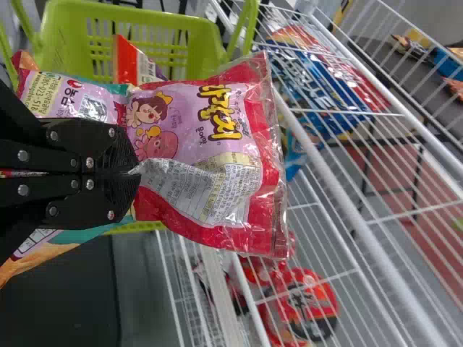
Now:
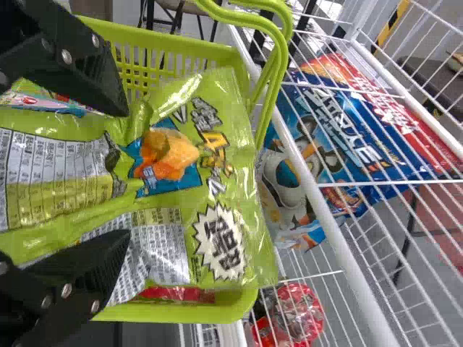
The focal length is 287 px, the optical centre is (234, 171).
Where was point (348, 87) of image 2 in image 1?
[308, 50]
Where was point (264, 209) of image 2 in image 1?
hidden
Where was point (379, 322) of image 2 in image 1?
[333, 180]
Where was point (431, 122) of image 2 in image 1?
[370, 77]
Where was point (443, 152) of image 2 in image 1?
[379, 98]
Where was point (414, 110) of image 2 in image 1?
[358, 69]
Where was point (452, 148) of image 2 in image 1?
[385, 95]
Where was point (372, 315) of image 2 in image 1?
[329, 178]
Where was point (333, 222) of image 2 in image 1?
[302, 130]
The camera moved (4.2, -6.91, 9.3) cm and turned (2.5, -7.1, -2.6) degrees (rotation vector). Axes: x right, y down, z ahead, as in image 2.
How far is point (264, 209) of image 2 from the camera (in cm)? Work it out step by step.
Same point in image 1: hidden, so can't triangulate
Depth by eye ≈ 51.7 cm
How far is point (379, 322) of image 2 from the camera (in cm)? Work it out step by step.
Same point in image 1: (333, 180)
Lens distortion: small
Without the rotation = (333, 180) rotated by (-2.5, 7.1, 2.6) degrees = (374, 199)
Disparity in y = 199 - 322 = -123 px
Pixels from centre = 199 - 171 = 28 px
Depth = (focal length * move down - pixels from centre * move ahead) / disparity = (287 * (-6.91) - 28 * 9.3) / (-123) = (-1983.17 - 260.4) / (-123) = -2243.57 / (-123) = 18.2 cm
